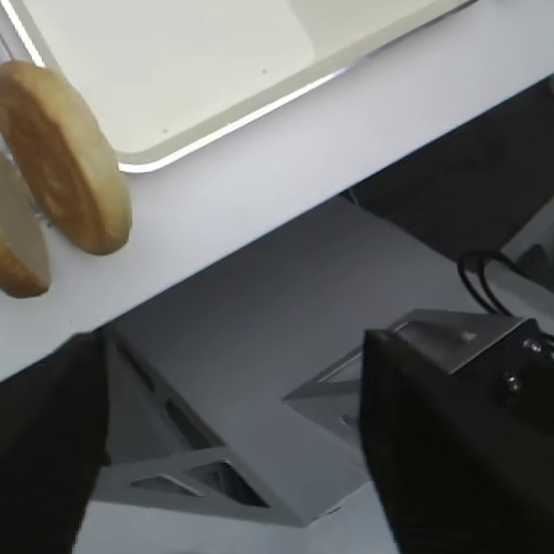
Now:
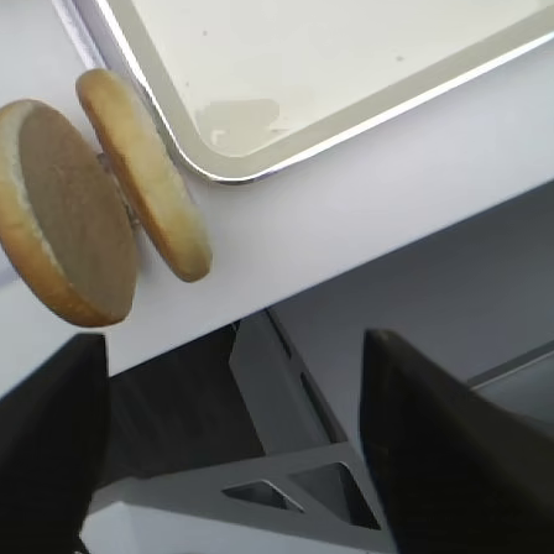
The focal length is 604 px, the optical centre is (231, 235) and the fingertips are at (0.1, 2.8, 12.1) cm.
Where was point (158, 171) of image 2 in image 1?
[93, 136]
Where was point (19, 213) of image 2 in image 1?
out of view
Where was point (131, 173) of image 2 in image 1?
[65, 138]
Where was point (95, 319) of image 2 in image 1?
[26, 284]
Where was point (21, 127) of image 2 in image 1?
out of view
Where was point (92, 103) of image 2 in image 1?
[20, 83]
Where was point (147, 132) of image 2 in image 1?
[81, 103]
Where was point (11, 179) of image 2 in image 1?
out of view
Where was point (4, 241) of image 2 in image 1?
out of view
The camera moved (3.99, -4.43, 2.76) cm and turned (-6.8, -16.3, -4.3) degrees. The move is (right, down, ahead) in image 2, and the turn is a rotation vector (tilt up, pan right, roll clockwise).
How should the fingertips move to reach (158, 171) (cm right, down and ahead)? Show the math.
Same point in image 1: (93, 136)
Lens distortion: small
With the camera's turn undone = (93, 136) rotated by (6.8, 16.3, 4.3) degrees = (276, 59)
Disparity in x = 276 - 158 = 118 px
Pixels from centre = 276 - 231 = 45 px
Depth = (focal length * move right - pixels from centre * move ahead) / disparity = (604 * 3.99 - 45 * 2.76) / 118 = (2409.96 - 124.2) / 118 = 2285.76 / 118 = 19.4 cm
Right of the camera = (x - centre x) * depth / focal length = (158 - 231) * 19.4 / 604 = -2.3 cm
Down from the camera = (y - centre y) * depth / focal length = (171 - 235) * 19.4 / 604 = -2.1 cm
From the fingertips = (right, down, depth) - fingertips = (-2.3, -2.1, 19.4) - (0.1, 2.8, 12.1) = (-2.4, -4.9, 7.3) cm
Between the fingers? no
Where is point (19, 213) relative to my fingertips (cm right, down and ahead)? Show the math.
Same point in image 1: out of view, so can't triangulate
Depth by eye: about 19.4 cm
Right of the camera = (x - centre x) * depth / focal length = (19 - 231) * 19.4 / 604 = -6.8 cm
Down from the camera = (y - centre y) * depth / focal length = (213 - 235) * 19.4 / 604 = -0.7 cm
From the fingertips = (right, down, depth) - fingertips = (-6.8, -0.7, 19.4) - (0.1, 2.8, 12.1) = (-6.9, -3.5, 7.3) cm
Between the fingers? no
